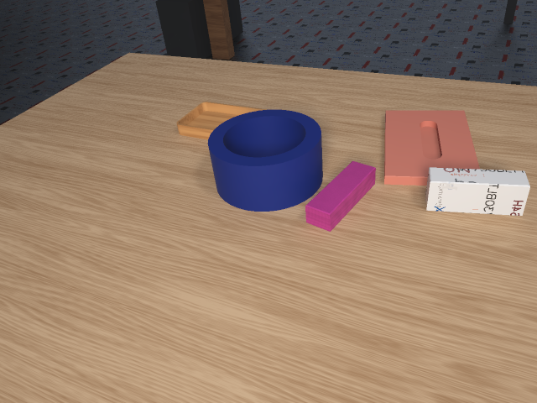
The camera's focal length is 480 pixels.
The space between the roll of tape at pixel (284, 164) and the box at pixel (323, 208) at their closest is 0.017 m.
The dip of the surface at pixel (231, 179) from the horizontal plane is 90 deg.
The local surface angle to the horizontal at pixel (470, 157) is 0 deg.
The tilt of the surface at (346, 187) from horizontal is 0 deg.
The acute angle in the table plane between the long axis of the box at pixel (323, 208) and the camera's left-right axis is 53 deg.
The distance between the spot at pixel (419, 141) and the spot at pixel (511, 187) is 0.121 m.
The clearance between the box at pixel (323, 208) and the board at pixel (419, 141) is 0.008 m.
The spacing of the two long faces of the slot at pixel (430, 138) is 0.017 m.
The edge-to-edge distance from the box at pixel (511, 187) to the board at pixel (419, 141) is 0.016 m.
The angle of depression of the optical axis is 37 deg.
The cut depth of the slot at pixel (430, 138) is 0.007 m.
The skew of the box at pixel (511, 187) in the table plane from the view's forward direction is 73 deg.
